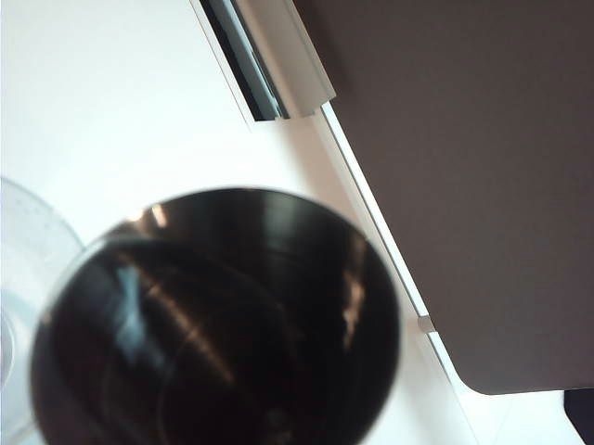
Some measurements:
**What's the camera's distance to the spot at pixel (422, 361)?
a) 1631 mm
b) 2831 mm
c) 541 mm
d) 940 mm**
c

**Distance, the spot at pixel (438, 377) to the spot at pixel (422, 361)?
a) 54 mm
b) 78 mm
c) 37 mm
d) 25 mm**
c

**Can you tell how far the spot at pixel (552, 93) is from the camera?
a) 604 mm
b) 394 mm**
b

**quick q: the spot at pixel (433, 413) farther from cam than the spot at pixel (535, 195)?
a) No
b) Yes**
b

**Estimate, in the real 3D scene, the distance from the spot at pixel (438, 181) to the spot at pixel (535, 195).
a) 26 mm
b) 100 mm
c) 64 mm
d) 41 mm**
b

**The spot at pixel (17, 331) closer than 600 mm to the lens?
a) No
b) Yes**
b

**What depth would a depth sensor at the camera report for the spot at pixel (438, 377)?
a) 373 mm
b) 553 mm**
b

